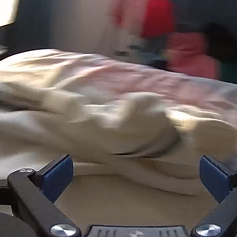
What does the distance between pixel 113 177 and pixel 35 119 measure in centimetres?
19.3

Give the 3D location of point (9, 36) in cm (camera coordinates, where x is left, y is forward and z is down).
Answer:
(89.0, 179.5, -64.2)

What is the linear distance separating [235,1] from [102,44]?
3.393 ft

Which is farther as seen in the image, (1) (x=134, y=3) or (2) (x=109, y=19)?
(2) (x=109, y=19)

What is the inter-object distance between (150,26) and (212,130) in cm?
118.0

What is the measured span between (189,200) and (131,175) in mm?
96

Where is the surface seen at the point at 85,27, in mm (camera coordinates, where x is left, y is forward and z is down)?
(260, 1818, -696)

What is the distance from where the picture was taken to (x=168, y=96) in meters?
0.67

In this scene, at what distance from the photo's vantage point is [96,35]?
183.1cm

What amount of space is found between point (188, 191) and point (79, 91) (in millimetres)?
363

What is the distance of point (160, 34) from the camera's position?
4.761 ft

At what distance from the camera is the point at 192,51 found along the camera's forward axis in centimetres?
145.9

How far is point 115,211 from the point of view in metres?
0.32

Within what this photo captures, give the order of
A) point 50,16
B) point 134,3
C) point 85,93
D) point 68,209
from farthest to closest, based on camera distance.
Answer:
point 50,16, point 134,3, point 85,93, point 68,209

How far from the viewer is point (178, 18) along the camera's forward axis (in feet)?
5.09

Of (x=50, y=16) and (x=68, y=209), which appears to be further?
(x=50, y=16)

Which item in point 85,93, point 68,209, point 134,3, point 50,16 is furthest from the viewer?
point 50,16

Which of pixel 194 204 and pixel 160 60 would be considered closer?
pixel 194 204

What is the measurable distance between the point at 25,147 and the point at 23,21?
1.69 metres

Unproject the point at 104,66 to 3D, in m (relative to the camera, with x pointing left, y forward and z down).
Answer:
(0.042, 0.721, -0.154)

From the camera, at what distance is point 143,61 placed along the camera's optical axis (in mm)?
1490

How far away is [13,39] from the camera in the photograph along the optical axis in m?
1.80

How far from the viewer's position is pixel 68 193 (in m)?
0.33
